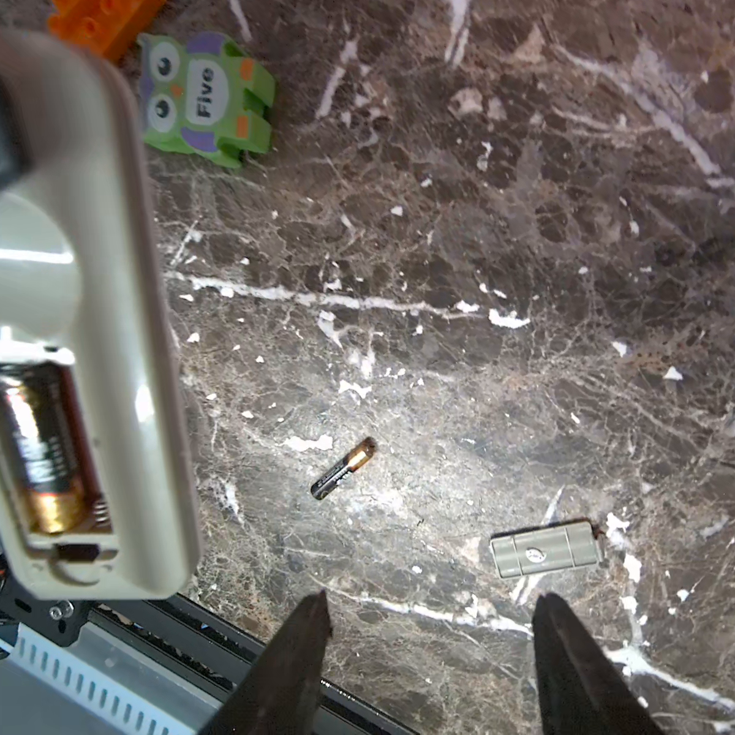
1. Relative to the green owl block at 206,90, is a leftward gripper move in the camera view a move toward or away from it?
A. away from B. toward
B
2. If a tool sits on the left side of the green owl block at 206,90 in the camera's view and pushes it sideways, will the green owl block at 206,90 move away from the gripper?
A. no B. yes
A
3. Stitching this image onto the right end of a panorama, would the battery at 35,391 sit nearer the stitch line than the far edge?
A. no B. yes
B
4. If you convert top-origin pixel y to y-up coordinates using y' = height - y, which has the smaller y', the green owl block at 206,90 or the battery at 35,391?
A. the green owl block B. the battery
B
